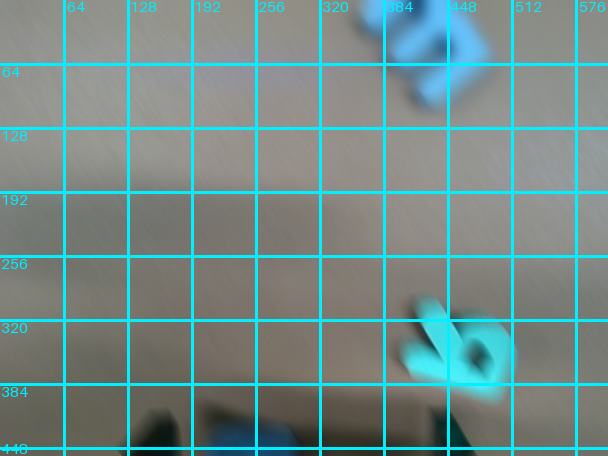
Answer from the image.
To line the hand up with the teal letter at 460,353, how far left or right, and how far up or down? 2.1 in right, 1.3 in up
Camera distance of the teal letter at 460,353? about 5.6 in
